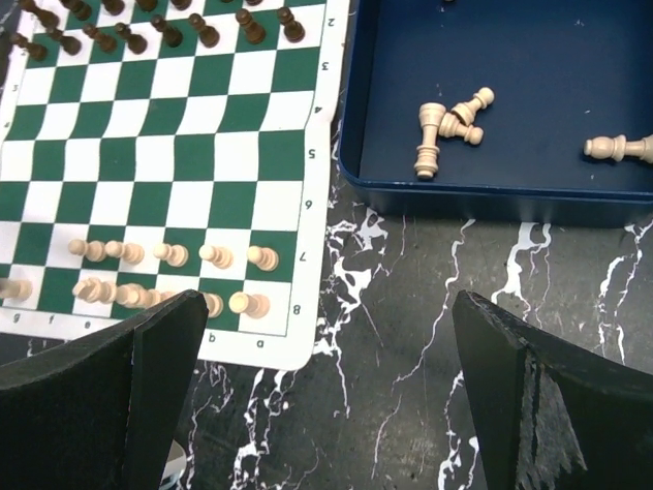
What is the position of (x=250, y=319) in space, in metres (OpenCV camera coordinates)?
(-0.053, 0.053, 0.318)

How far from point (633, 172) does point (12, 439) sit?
310 mm

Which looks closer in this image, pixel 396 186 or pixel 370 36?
pixel 396 186

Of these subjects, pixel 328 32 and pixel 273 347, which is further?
pixel 328 32

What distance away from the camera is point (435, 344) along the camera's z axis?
10.96 inches

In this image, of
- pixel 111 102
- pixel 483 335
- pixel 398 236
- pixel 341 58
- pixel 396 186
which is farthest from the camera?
pixel 111 102

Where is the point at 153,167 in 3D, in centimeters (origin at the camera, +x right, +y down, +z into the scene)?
(-13.9, -6.2, 36.8)

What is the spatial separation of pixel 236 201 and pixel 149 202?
0.077 m

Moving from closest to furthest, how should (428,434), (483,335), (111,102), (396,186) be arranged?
(483,335) < (396,186) < (428,434) < (111,102)

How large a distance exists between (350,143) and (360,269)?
0.273 feet

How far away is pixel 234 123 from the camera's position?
35.3 cm

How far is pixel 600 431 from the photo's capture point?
0.204 feet

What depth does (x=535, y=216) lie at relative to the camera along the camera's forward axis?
25.9 cm

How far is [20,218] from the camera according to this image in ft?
1.320

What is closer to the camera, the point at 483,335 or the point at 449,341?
the point at 483,335

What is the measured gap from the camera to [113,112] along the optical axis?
0.393 meters

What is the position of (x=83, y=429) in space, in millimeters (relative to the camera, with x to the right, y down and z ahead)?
(-44, 34, 84)

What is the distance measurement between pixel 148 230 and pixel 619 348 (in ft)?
1.100

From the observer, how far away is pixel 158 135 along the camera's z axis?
372 millimetres

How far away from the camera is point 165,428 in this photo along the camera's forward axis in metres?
0.121

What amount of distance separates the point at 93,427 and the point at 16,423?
0.022 meters

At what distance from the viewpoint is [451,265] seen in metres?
0.285

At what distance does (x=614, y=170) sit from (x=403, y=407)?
19.6 centimetres
